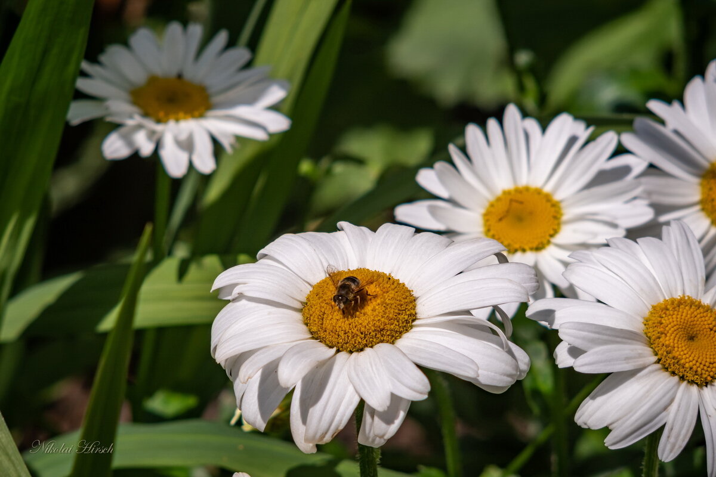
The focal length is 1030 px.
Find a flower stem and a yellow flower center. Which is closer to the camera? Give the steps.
Flower stem: pixel (161, 211), depth ≈ 32.4 cm
Yellow flower center: pixel (358, 309), depth ≈ 24.6 cm
Comparison: 24.6 < 32.4
Closer to the camera: yellow flower center
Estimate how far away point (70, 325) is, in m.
0.323
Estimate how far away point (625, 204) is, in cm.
30.1
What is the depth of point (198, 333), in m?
0.352
